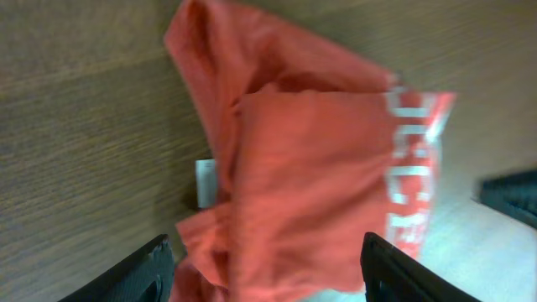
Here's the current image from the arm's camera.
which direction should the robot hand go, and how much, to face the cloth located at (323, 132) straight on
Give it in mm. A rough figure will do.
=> right by 36 mm / up by 4 mm
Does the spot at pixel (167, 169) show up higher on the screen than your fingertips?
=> yes
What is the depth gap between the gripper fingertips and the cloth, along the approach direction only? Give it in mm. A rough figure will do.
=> approx. 98 mm
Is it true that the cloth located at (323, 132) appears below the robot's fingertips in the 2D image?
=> no
